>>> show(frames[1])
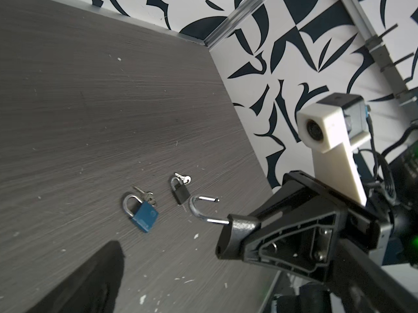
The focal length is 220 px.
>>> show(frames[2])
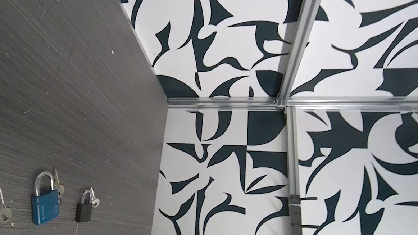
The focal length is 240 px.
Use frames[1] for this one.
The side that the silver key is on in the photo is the left.
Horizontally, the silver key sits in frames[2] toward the left.
